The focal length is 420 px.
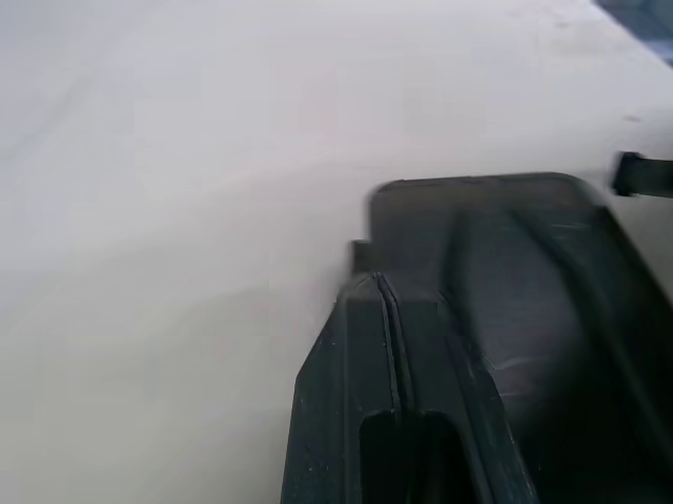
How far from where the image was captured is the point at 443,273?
107 millimetres

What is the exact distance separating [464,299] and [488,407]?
47 mm

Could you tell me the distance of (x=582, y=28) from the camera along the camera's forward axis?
11.69 inches

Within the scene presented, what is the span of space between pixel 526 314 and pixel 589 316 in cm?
1.5

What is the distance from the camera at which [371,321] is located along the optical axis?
6.8 centimetres

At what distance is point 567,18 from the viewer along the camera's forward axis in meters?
0.313

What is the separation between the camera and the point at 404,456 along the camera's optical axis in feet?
0.191

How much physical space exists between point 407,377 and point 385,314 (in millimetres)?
12

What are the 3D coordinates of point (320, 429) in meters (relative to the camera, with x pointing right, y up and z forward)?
(-0.002, -0.024, 0.056)

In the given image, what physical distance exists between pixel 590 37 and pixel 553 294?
27.5 centimetres

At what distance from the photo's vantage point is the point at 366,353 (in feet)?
0.206

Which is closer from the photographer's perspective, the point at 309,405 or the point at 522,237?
the point at 309,405

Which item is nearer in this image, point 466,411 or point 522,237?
point 466,411

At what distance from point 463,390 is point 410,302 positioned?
0.017 metres

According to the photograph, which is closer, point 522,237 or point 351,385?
point 351,385

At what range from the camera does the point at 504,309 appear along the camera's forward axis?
0.100 meters

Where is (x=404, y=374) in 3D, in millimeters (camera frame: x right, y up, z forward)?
(10, -18, 60)

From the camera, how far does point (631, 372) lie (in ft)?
0.294

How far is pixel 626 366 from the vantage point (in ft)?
0.297

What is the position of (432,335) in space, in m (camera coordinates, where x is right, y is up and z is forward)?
(0.015, -0.013, 0.065)
